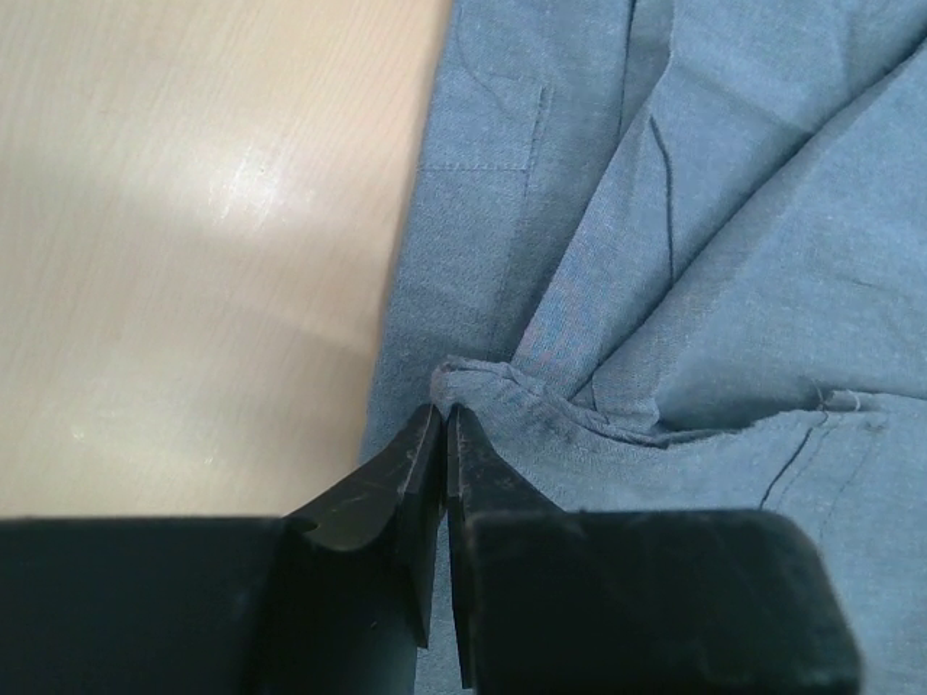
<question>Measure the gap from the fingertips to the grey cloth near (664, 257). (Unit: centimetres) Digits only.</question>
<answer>8</answer>
